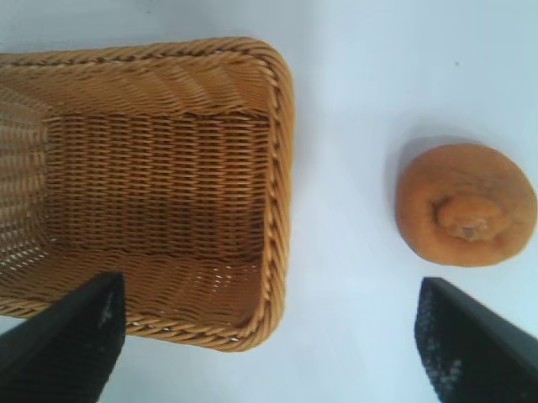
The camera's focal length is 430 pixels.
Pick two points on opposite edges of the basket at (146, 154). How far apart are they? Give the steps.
Actual size ≈ 17.9 cm
Edges: (147, 46), (147, 336)
Size in pixels = 336 - 46 = 290 px
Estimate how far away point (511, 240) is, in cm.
25.0
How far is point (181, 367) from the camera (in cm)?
35.8
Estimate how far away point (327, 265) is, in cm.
32.4
